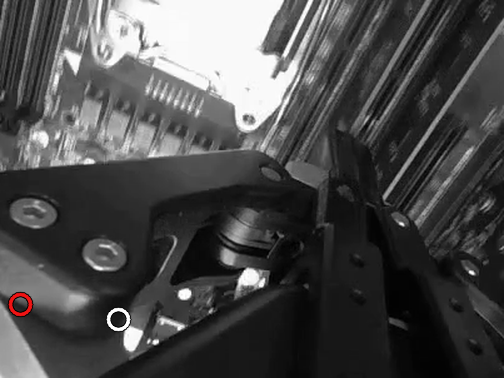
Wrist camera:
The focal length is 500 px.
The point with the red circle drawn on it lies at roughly 7.2 cm from the camera.
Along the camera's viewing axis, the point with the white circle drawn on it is 7.3 cm out.
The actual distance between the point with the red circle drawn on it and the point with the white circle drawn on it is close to 1.3 cm.
